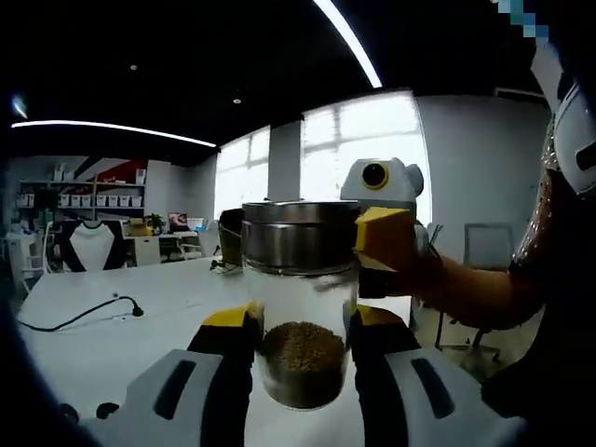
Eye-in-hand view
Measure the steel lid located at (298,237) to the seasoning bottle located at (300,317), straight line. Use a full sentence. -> The vector from the steel lid located at (298,237) to the seasoning bottle located at (300,317) has a length of 1.3 inches.
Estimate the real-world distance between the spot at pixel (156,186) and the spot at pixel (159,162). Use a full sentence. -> A straight line from the spot at pixel (156,186) to the spot at pixel (159,162) would be 26.6 inches long.
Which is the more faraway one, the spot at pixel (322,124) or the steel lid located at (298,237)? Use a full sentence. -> From the camera's viewpoint, the farther of the spot at pixel (322,124) and the steel lid located at (298,237) is the spot at pixel (322,124).
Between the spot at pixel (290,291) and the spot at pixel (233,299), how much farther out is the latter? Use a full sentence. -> The spot at pixel (233,299) is farther from the camera than the spot at pixel (290,291) by 20.4 inches.
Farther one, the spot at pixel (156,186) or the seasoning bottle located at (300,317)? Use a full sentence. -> Between the spot at pixel (156,186) and the seasoning bottle located at (300,317), the object deeper in the scene is the spot at pixel (156,186).
